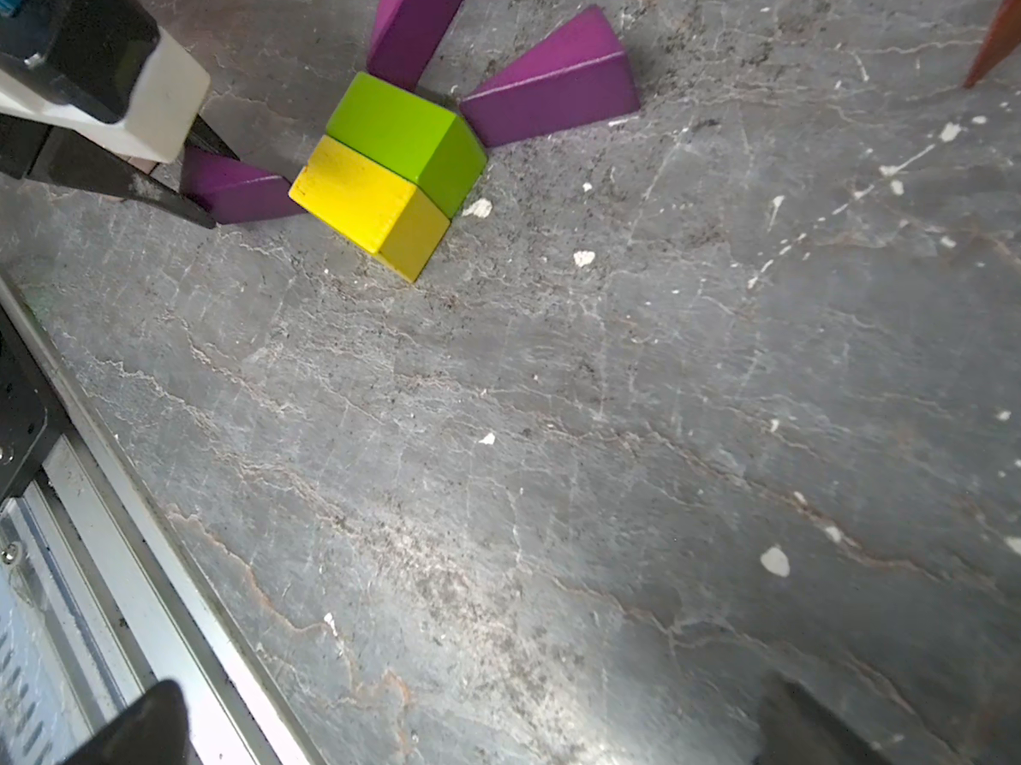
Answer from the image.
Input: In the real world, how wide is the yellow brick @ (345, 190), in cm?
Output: 2.9
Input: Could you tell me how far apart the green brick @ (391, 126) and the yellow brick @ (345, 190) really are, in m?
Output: 0.030
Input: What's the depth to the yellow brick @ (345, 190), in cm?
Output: 23.2
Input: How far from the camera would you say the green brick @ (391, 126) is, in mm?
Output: 230
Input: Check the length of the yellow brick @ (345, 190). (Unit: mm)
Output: 64
